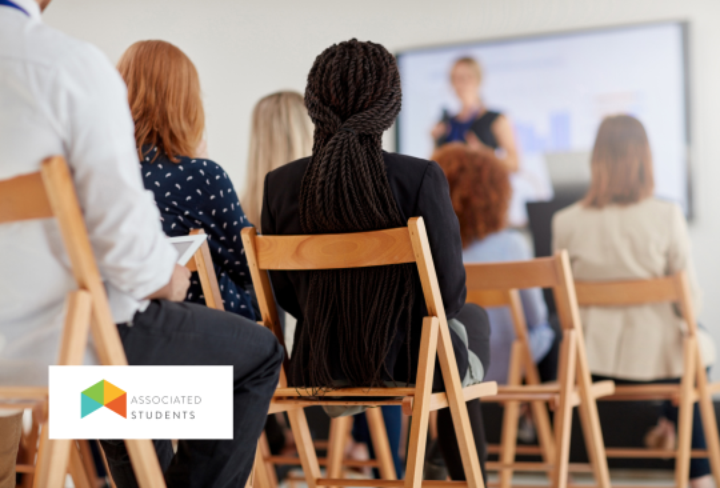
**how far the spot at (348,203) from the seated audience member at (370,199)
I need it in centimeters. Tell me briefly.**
Somewhere around 6 centimetres.

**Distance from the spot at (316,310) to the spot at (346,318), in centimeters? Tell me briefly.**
My estimate is 9 centimetres.

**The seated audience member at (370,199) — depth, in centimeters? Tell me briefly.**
That's 284 centimetres.

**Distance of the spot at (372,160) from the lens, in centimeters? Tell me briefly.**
Its depth is about 289 centimetres.

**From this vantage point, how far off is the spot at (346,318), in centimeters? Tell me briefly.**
The depth is 288 centimetres.

